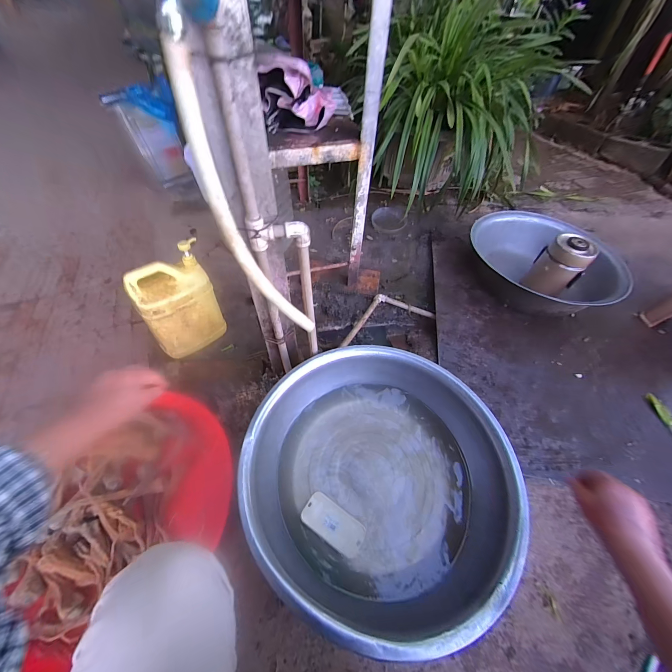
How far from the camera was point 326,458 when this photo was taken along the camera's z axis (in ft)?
2.34

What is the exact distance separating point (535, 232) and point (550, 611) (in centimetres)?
120.0

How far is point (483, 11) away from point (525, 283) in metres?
1.17

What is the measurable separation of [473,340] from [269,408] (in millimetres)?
754

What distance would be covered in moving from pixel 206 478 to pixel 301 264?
0.55 m

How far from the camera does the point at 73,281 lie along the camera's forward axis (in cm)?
111.6

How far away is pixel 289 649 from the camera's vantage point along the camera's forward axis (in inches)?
20.08

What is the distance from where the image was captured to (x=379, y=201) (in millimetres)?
1562

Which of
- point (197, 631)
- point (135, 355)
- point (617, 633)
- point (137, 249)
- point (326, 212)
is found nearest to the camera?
point (197, 631)

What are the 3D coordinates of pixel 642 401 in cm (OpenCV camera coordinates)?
(88.8, 19.1, 82.5)

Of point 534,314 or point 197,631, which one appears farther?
point 534,314

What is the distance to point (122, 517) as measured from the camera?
577 millimetres

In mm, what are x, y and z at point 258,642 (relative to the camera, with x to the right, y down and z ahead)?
(-138, 548, 509)

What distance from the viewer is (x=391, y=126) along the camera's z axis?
1201 mm

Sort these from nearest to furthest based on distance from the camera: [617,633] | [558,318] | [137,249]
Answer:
[617,633] → [558,318] → [137,249]

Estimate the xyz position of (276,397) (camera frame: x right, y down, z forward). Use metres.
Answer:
(-0.138, 0.142, 0.659)

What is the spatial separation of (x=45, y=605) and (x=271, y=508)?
0.44m

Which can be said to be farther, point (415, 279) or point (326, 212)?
point (326, 212)

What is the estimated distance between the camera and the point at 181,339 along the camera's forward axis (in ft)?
2.73

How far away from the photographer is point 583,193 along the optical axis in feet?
6.44

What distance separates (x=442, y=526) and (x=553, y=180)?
255.0 cm

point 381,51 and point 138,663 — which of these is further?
point 381,51

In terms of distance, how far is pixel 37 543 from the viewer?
22.66 inches
